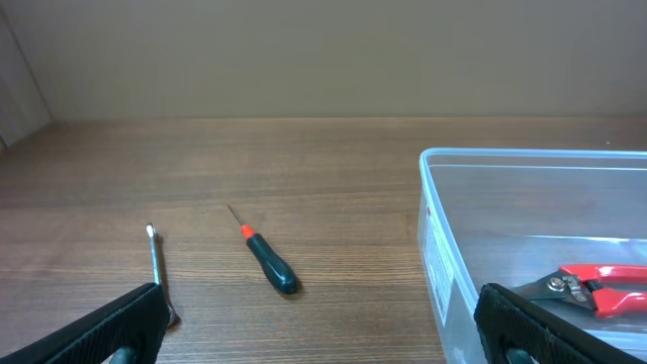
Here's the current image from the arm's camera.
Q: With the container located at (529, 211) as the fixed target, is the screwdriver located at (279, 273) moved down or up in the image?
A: Up.
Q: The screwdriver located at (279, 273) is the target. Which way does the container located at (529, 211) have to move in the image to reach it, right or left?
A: Left.
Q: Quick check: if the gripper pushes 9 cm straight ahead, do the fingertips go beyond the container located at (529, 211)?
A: No.
